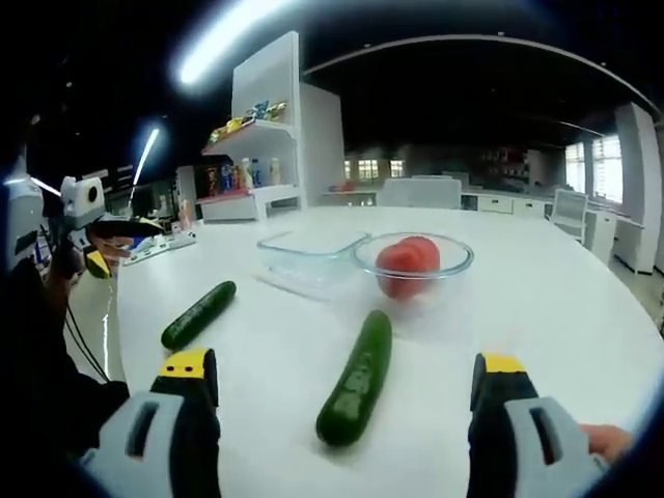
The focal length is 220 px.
Input: What depth does the camera see the spot at (213, 334) at (cm)?
Output: 22.7cm
Input: So how far is the spot at (378, 357) from the spot at (333, 144) (cm)?
Output: 381.0cm
Input: Give the 3D distance separating the spot at (265, 413) and the spot at (213, 334). Give it in cm.
Output: 14.3cm
